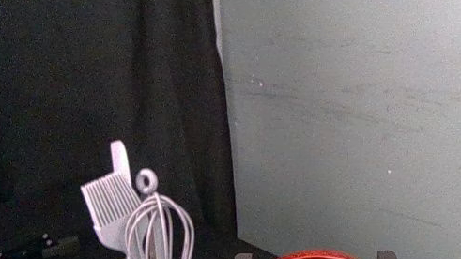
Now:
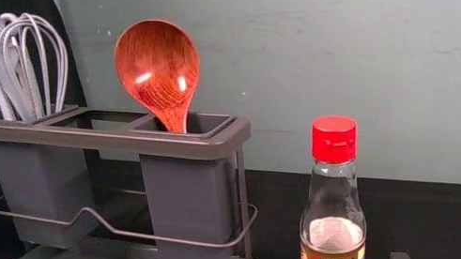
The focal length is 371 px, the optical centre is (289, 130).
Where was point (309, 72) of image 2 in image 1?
out of view
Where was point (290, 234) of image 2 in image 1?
out of view
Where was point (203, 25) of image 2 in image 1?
[356, 92]
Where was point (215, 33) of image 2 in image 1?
[368, 102]
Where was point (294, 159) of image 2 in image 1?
[437, 256]
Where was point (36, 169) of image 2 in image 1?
out of view
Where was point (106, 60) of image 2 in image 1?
[254, 109]
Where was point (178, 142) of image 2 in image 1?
out of view
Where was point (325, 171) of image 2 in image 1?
out of view
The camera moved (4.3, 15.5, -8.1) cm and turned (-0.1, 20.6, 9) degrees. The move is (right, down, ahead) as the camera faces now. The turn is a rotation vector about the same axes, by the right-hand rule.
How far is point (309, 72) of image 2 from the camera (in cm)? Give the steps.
In image 1: out of view, so can't triangulate
Estimated depth ≈ 80.4 cm
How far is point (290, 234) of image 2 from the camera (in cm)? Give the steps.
In image 1: out of view, so can't triangulate
Estimated depth ≈ 41.3 cm
